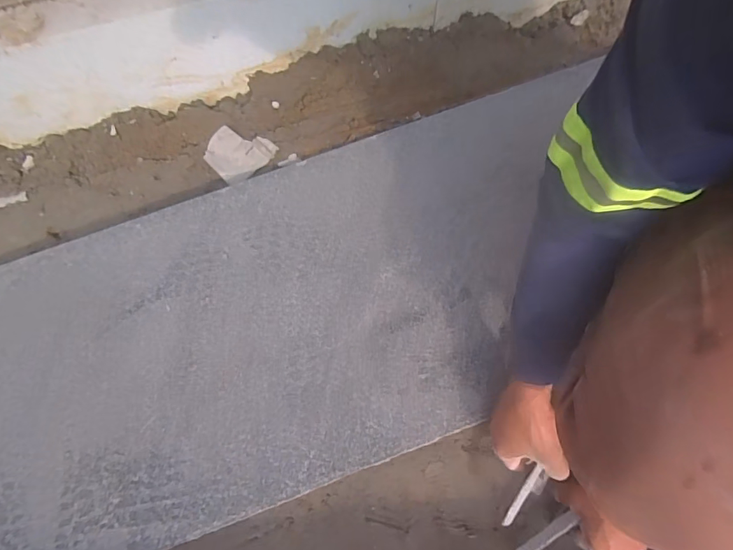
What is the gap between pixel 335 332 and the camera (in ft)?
2.107

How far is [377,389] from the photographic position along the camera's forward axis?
616 millimetres

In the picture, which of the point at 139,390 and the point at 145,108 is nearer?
the point at 139,390

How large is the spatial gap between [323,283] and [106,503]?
43.0cm

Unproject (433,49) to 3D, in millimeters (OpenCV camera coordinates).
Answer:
(129, -434, 808)

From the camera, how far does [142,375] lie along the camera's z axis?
633mm

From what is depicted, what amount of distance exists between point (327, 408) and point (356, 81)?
58.8cm

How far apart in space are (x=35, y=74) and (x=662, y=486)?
971 mm

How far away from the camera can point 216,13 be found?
678mm

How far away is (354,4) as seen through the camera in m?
0.730

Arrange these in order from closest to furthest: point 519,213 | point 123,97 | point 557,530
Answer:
1. point 557,530
2. point 519,213
3. point 123,97

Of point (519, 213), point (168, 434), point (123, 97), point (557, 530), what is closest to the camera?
point (557, 530)

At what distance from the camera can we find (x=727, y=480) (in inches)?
10.37

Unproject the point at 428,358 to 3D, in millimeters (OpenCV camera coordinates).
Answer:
(92, 125, 628)

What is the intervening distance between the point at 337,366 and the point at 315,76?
0.545 metres

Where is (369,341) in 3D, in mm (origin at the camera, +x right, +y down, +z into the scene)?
(4, 101, 636)

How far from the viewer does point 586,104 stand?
0.312 metres

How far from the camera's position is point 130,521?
0.578 meters

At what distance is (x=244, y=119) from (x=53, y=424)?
592mm

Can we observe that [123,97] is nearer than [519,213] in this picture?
No

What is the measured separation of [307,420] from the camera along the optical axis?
609 millimetres

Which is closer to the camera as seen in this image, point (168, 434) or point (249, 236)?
point (168, 434)

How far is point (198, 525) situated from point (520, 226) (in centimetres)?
63.8
